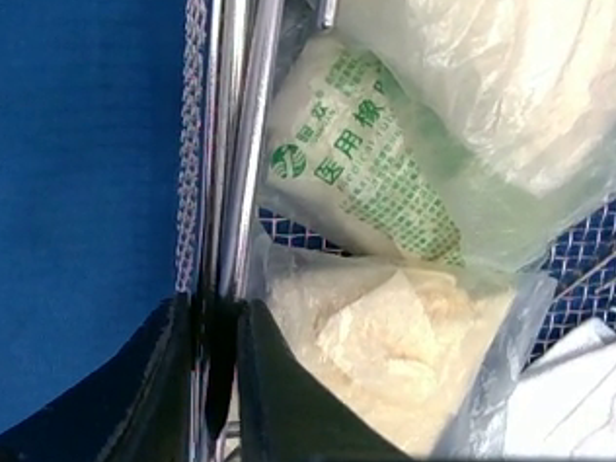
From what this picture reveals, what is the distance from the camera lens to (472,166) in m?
0.184

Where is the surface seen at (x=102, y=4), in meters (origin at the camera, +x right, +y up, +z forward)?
(-0.050, 0.055, 0.182)

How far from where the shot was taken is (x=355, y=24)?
16.4 cm

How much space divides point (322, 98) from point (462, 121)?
32 mm

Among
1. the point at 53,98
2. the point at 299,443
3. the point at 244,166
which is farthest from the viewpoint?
the point at 53,98

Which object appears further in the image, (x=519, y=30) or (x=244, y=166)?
(x=519, y=30)

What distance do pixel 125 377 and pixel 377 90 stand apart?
0.104 meters

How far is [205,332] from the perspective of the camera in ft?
0.443

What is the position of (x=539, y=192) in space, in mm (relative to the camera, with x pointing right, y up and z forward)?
(54, 9, 185)

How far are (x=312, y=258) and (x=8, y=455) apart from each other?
0.127 metres

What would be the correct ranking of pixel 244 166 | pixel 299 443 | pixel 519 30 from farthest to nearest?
1. pixel 519 30
2. pixel 244 166
3. pixel 299 443

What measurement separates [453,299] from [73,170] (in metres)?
0.106

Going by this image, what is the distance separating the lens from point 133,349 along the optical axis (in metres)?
0.112

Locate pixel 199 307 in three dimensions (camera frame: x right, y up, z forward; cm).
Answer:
(-1.9, -1.4, 13.6)

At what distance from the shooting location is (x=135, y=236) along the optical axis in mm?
206

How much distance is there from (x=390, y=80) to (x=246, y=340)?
0.085 metres

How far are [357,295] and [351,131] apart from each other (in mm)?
41

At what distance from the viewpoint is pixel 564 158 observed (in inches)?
7.13

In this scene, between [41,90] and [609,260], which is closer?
[41,90]

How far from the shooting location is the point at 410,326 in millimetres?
205

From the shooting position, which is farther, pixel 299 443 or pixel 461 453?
pixel 461 453

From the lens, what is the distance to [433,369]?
0.214m

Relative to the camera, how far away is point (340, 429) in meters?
0.085
